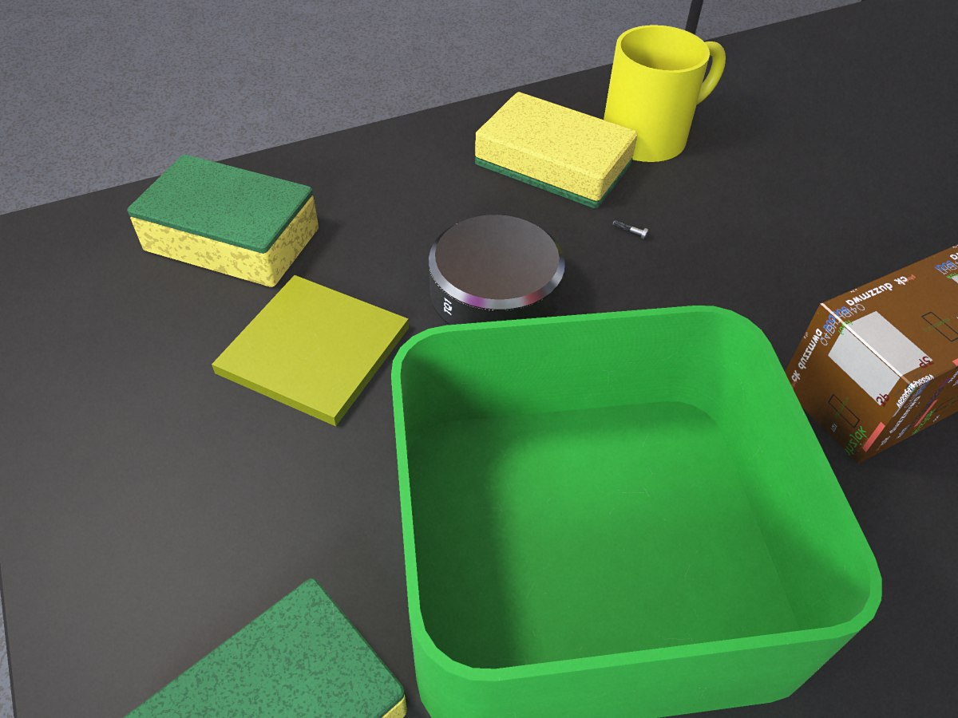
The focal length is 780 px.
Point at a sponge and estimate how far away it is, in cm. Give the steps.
Location: (225, 219)
Edges: (142, 194), (307, 241)
Size in the image = sqrt((307 - 142)**2 + (241 - 194)**2) = 172 px
Actual size ~ 10.9 cm
Depth = focal length * actual size / size in the image = 780 * 10.9 / 172 = 49.4 cm
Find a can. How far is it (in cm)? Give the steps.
Location: (495, 271)
Edges: (429, 273), (565, 262)
Size in the image = sqrt((565 - 429)**2 + (273 - 262)**2) = 136 px
Actual size ~ 8.4 cm
Depth = focal length * actual size / size in the image = 780 * 8.4 / 136 = 48.2 cm
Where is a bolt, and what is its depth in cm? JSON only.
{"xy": [632, 229], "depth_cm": 55.0}
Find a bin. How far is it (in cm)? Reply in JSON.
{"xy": [617, 518], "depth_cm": 40.6}
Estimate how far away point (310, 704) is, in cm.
31.9
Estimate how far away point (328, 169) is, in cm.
59.3
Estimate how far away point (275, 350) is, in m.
0.47
